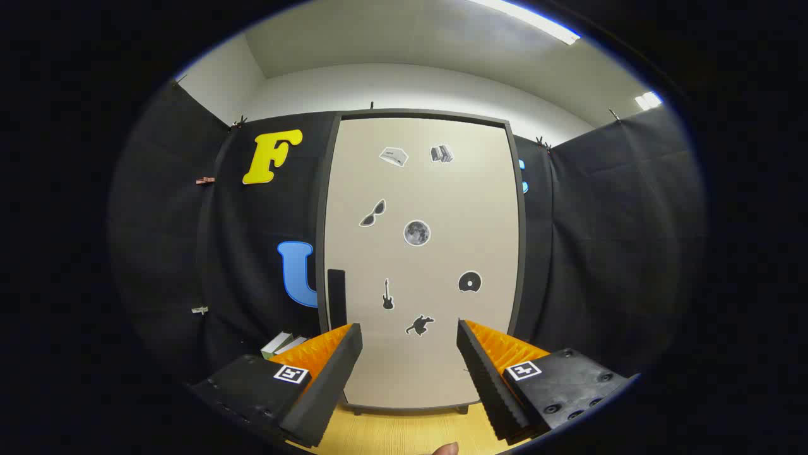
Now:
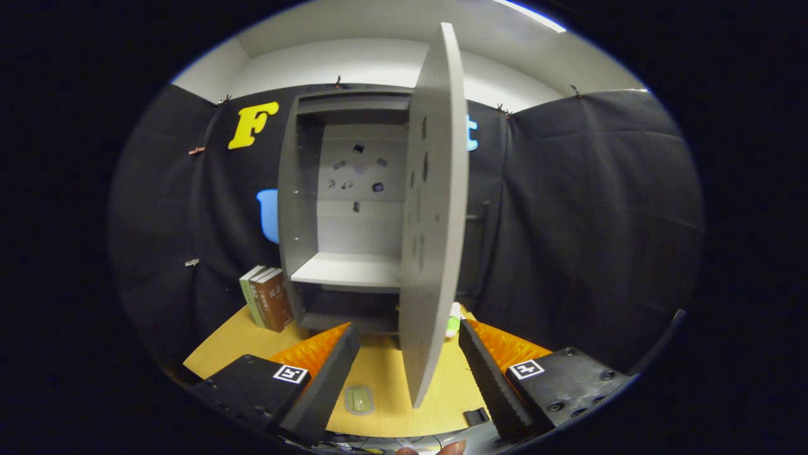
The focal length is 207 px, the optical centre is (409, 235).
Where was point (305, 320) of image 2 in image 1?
hidden
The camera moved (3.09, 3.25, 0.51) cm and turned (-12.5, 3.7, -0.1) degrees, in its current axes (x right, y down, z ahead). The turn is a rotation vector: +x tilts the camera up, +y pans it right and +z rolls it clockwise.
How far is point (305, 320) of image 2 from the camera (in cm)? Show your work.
Match in image 1: hidden, so can't triangulate
Estimated depth ≈ 30.0 cm
